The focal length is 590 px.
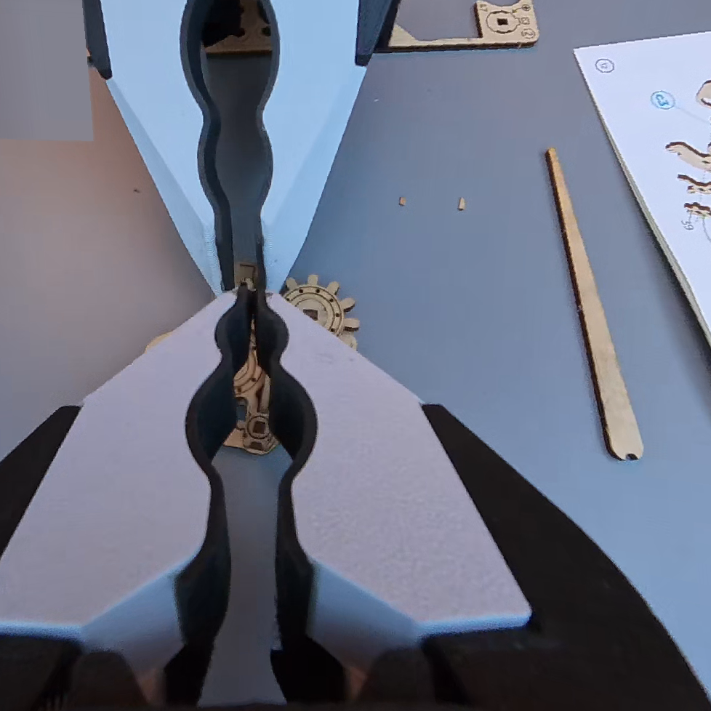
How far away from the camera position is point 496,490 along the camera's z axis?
85 mm

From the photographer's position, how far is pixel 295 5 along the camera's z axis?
0.134 meters

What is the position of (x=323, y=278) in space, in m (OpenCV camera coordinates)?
(-0.012, -0.025, 0.189)

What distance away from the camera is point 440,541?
7.6cm

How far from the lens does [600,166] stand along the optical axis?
21.5 centimetres

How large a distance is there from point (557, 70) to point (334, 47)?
12.2 centimetres

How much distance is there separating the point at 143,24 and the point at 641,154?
0.168m

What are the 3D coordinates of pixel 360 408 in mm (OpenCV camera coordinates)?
(0, 9, 97)

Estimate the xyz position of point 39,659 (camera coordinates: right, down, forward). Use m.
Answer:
(-0.033, 0.032, 0.057)

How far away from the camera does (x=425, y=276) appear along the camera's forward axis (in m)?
0.193

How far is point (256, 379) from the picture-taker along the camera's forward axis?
0.561 feet

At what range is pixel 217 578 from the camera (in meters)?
0.074

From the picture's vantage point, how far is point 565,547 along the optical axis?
7.9cm

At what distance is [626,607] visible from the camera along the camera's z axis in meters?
0.072
